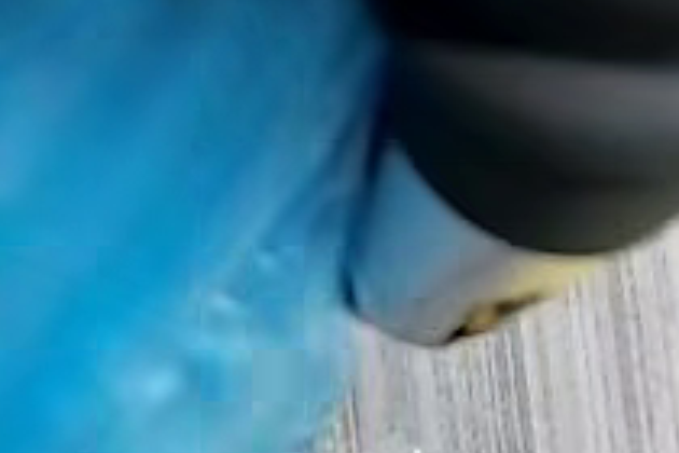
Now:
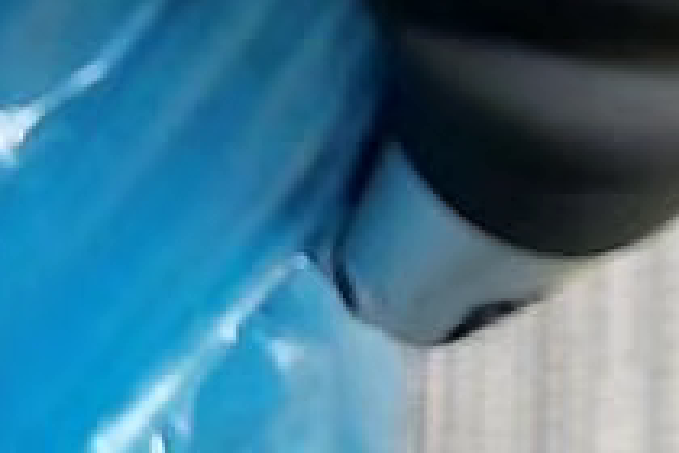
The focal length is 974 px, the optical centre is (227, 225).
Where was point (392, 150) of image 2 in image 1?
on the gripper
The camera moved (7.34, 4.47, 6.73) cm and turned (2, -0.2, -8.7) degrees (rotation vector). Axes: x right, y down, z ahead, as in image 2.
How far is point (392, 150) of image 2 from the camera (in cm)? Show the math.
Match in image 1: it moves with the camera, so can't triangulate
Depth by eye: about 9.8 cm
